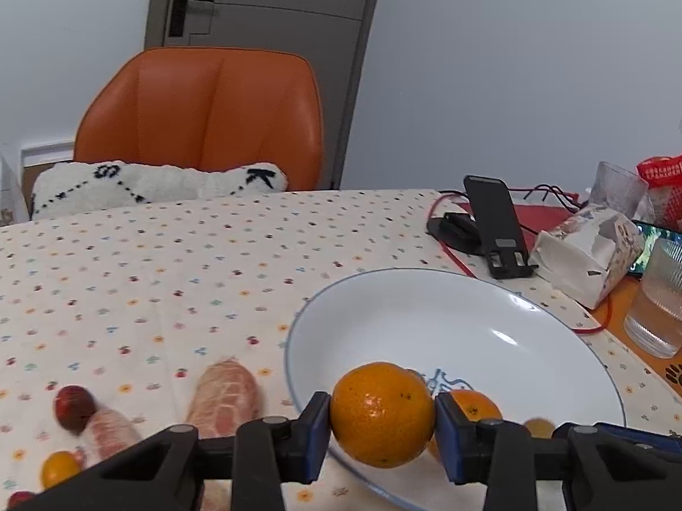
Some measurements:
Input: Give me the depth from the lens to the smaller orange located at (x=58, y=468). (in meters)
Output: ~0.146 meters.
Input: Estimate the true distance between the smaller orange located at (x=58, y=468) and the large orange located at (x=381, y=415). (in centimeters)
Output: ~15.9 centimeters.
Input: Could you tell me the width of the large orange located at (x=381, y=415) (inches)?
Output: ~1.3 inches.
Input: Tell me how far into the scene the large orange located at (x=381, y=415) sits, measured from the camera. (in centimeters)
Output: ~13.2 centimeters.
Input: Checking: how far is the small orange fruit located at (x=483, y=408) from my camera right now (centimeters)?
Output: ~21.3 centimeters.
